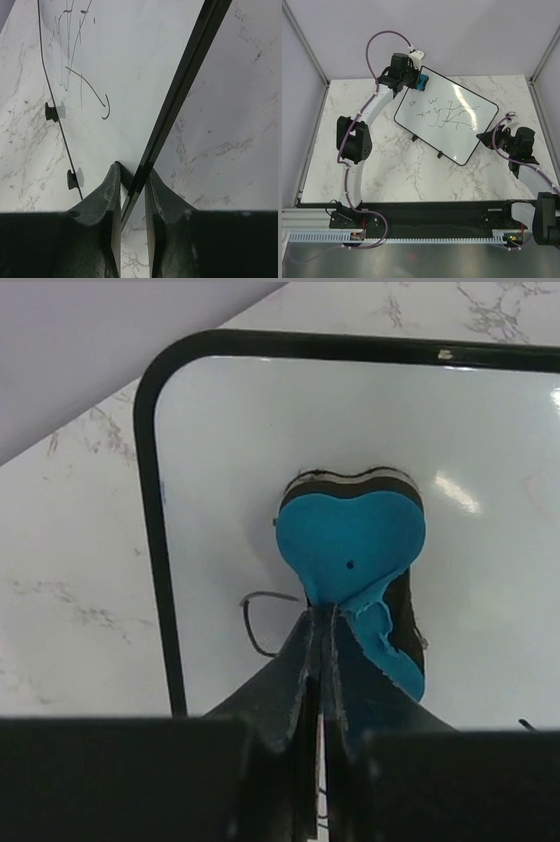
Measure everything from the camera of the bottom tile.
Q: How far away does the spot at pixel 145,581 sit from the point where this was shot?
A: Roughly 13.5 inches.
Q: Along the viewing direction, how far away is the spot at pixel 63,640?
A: Estimated at 13.4 inches.
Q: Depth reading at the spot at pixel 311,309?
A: Somewhere near 14.4 inches.
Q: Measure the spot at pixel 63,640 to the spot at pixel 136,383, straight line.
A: 6.6 inches or so.
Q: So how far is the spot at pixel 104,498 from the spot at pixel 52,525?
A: It's about 1.4 inches.
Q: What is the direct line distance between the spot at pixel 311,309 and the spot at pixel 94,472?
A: They're about 7.0 inches apart.
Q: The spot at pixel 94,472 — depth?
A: Roughly 14.0 inches from the viewpoint.
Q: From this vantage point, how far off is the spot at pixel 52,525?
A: The depth is 13.9 inches.
